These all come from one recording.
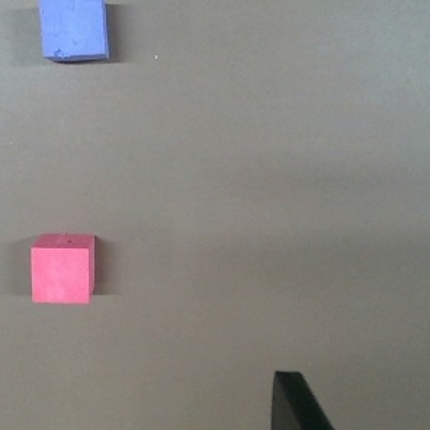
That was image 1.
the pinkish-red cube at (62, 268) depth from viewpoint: 57.8 cm
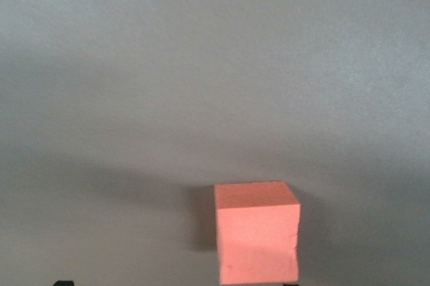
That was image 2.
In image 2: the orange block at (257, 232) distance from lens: 24.2 cm
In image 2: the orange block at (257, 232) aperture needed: 5.6 cm
